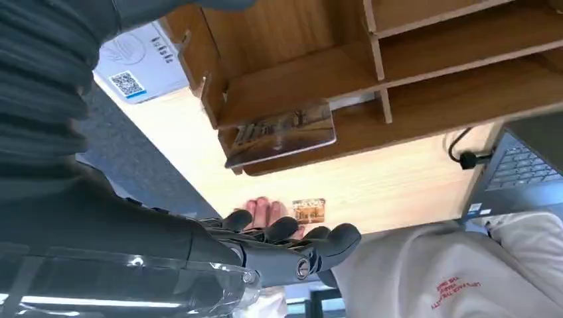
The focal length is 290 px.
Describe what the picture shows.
A black robotic hand is near a small patterned card on a light wood surface, with a brown compartmented wooden unit, a laptop, a QR code label and pale fabric with red lettering around it.
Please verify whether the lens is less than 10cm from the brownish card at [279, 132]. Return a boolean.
false
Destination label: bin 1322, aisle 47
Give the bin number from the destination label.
The bin number is 1322.
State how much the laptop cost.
I can't tell the laptop's price from the photo.
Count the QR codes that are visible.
One QR code.
